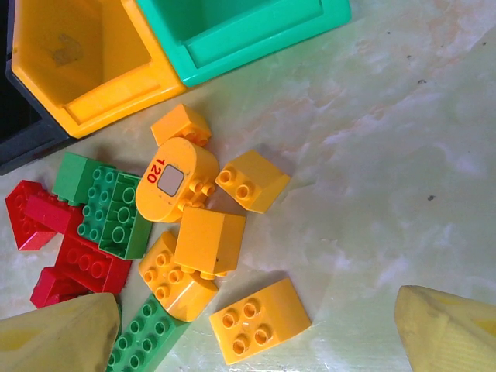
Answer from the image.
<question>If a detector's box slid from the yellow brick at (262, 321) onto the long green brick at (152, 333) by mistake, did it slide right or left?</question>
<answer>Left.</answer>
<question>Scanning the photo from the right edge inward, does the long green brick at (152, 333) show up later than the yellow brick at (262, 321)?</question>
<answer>Yes.</answer>
